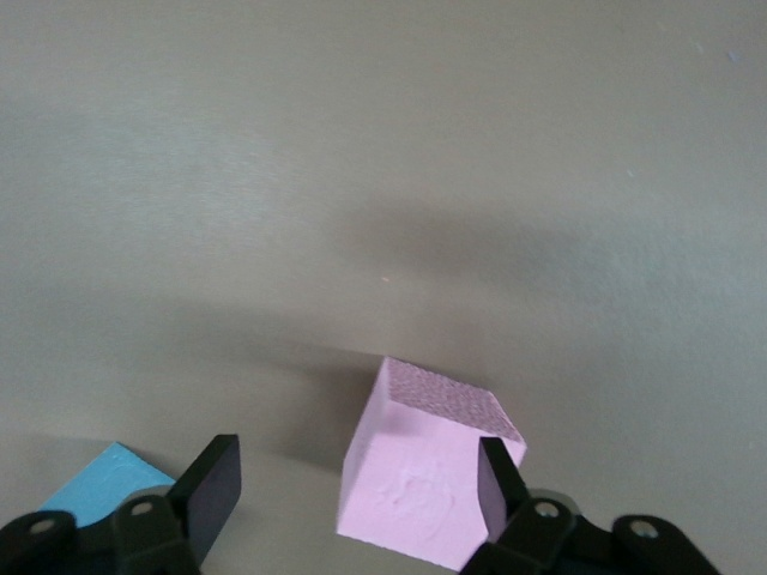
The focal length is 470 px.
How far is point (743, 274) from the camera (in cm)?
23.8
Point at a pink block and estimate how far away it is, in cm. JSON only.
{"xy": [409, 482], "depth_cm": 18.8}
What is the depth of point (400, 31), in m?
0.215
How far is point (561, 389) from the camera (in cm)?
24.7
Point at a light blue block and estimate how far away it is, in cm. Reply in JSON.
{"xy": [118, 472], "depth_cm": 23.0}
